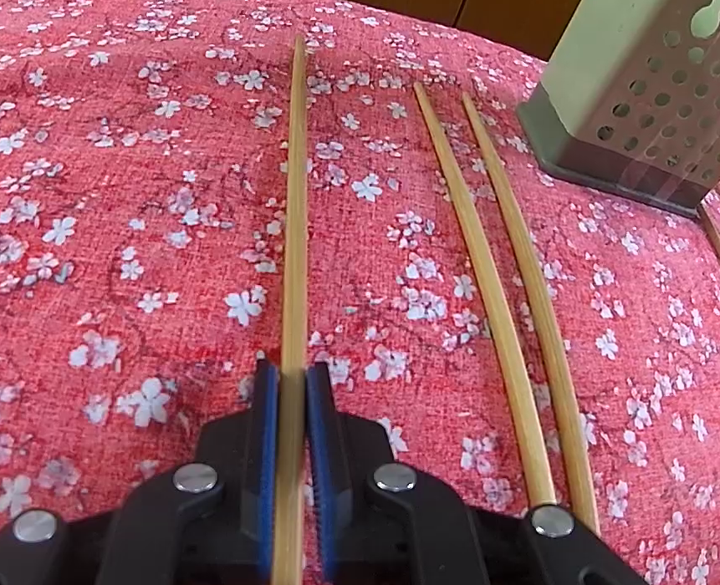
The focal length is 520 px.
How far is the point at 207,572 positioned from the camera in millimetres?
63

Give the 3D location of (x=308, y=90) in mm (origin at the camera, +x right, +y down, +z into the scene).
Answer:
(-20, -81, 195)

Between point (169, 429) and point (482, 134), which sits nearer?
point (169, 429)

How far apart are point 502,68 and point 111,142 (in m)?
0.21

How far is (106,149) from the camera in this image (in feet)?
0.48

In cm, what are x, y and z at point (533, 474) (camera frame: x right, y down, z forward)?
(4.7, 4.8, 12.4)

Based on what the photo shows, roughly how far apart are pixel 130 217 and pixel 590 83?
0.18 m

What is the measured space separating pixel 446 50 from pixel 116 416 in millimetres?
244

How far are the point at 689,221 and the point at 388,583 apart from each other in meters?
0.27

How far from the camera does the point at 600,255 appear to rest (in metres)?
0.19

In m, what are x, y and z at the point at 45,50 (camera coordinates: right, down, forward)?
(-0.126, -0.099, 0.164)

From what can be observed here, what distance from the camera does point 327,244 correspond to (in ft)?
0.50

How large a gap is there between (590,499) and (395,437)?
0.195 ft

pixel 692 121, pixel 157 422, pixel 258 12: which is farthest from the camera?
pixel 258 12

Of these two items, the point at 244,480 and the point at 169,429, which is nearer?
the point at 244,480

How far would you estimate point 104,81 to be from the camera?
0.16m

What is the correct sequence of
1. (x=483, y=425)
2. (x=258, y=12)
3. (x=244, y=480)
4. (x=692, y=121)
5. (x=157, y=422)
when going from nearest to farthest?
(x=244, y=480) < (x=157, y=422) < (x=483, y=425) < (x=692, y=121) < (x=258, y=12)

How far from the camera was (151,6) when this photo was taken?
0.21m

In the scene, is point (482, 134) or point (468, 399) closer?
point (468, 399)

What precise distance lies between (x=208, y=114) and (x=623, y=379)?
6.77 inches

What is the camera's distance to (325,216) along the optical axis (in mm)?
158

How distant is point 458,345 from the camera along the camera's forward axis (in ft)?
0.48

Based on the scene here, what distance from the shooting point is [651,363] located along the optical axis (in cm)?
16.7
